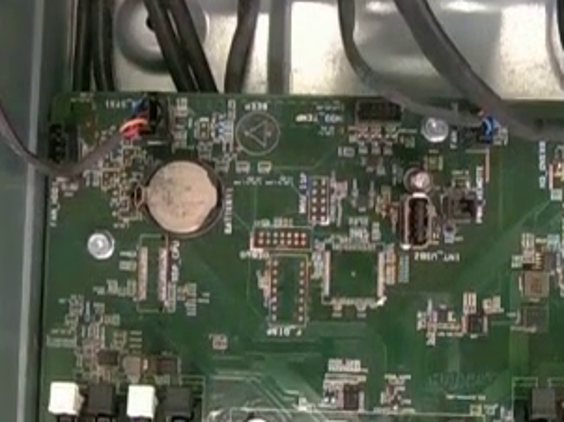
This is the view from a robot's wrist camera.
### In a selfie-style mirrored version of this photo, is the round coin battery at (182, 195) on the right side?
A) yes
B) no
A

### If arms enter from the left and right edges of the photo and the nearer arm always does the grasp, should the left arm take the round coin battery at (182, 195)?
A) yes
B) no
A

